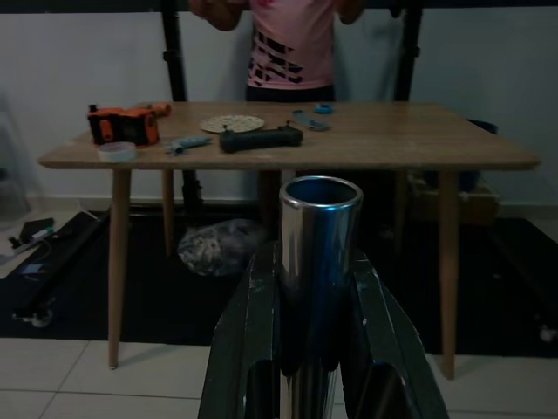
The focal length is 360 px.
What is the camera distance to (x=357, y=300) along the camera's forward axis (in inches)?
2.93

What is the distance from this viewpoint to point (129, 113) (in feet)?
2.679

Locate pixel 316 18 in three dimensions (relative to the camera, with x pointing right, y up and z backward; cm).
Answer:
(11.4, 60.6, -111.9)

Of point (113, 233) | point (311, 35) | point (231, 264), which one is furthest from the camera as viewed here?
point (231, 264)

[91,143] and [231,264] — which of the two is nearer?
[91,143]

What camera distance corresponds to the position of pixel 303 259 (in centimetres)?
7.3

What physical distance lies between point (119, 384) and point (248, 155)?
2.549 ft

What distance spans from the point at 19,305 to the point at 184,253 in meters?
0.561

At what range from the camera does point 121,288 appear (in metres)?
0.978

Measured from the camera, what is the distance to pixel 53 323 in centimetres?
122.1

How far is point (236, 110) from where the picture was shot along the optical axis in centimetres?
115.0

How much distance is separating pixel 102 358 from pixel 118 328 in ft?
0.540

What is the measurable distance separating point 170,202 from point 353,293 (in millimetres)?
1376

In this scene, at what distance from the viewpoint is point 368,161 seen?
0.756 metres

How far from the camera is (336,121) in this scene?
3.316 feet

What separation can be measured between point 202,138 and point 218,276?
2.378ft

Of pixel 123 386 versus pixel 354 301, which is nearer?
pixel 354 301

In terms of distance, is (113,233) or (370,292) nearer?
(370,292)

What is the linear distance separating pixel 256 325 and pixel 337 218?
0.025 meters

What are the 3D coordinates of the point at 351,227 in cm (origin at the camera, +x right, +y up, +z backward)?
(1.4, -0.4, -7.2)

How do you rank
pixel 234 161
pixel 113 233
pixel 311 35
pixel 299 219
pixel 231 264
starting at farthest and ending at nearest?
pixel 231 264, pixel 311 35, pixel 113 233, pixel 234 161, pixel 299 219

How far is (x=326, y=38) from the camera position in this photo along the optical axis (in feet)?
3.860

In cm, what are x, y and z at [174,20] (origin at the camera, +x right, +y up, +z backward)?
(-39.2, 69.6, -129.6)
